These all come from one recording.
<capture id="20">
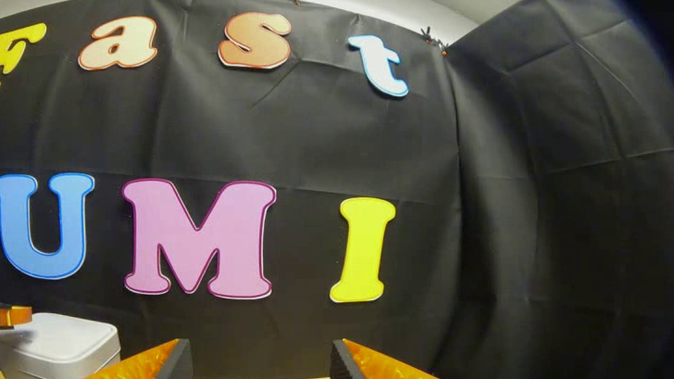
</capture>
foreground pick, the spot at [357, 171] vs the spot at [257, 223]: The spot at [257, 223]
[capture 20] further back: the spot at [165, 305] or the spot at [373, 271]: The spot at [373, 271]
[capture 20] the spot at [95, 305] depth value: 0.469 m
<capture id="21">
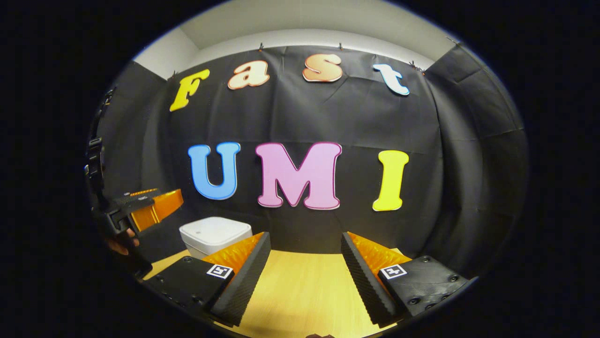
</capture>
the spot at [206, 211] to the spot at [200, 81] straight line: 0.870 m
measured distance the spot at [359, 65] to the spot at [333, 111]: 0.404 m
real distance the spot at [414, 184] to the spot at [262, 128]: 0.748 m
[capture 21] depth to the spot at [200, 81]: 0.588 m
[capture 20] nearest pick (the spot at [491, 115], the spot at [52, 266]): The spot at [52, 266]
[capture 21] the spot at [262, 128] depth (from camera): 0.602 m
